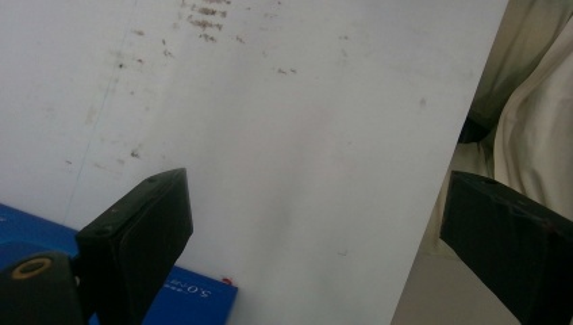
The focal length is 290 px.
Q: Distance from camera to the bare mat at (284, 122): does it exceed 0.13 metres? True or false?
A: true
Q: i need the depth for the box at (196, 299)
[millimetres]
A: The depth of the box at (196, 299) is 218 millimetres.
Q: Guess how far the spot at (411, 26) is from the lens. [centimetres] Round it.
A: The spot at (411, 26) sits 24 centimetres from the camera.
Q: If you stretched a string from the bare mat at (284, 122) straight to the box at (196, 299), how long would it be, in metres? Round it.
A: A string stretched from the bare mat at (284, 122) to the box at (196, 299) would measure 0.15 metres.
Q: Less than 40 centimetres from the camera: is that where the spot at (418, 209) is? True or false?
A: true
